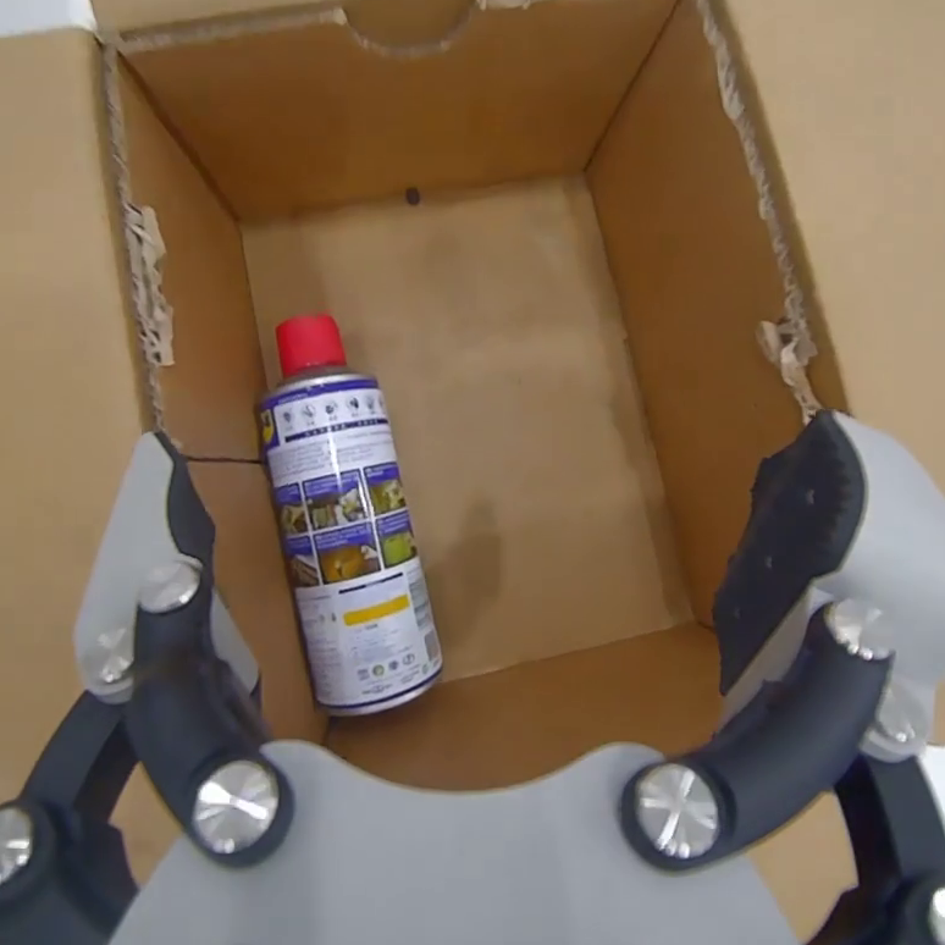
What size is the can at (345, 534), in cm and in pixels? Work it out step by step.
Physical size ≈ 19.6 cm
Edges: (297, 316), (385, 710)
Apparent size = sqrt((385 - 297)^2 + (710 - 316)^2) = 404 px
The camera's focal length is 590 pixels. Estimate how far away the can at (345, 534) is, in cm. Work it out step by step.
Distance = focal length * physical size / apparent size = 590 * 19.6 / 404 = 28.6 cm
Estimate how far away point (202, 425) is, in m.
0.219
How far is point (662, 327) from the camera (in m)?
0.319
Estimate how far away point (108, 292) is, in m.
0.183
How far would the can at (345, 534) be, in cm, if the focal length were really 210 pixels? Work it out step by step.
Distance = focal length * physical size / apparent size = 210 * 19.6 / 404 = 10.2 cm
